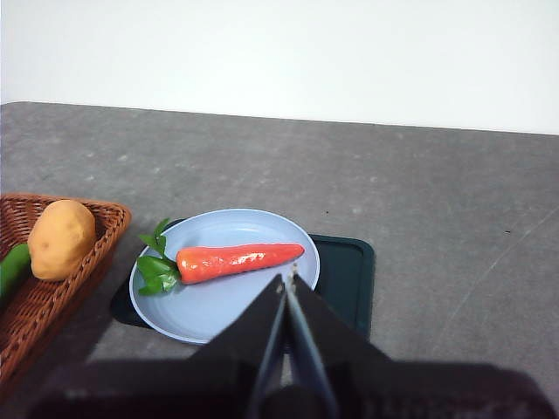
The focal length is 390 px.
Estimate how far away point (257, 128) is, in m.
0.77
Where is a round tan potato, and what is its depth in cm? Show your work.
Location: (61, 239)
Opposite edges: (33, 274), (84, 207)
Apparent size = √((84 − 33)² + (274 − 207)²) = 84 px
Actual size ≈ 8.5 cm
Distance from the camera = focal length × actual size / apparent size = 390 × 8.5 / 84 = 39.5 cm
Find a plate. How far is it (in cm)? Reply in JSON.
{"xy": [190, 313], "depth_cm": 40.3}
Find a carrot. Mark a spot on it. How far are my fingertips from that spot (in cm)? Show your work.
Where the fingertips would meet: pixel (289, 302), depth ≈ 12.3 cm
Carrot: pixel (201, 264), depth ≈ 41.2 cm
Ahead = object depth − fingertip depth = 41.2 − 12.3 = 28.9 cm
Right of the fingertips ≈ -9.0 cm
Down from the fingertips ≈ 2.9 cm
Total distance = √(ahead² + right² + down²) = √(28.9² + (-9.0)² + 2.9²) = 30.4 cm
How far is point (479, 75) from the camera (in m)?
0.68
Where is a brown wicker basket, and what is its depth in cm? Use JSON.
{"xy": [36, 322], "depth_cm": 33.0}
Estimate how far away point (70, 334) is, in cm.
39.8
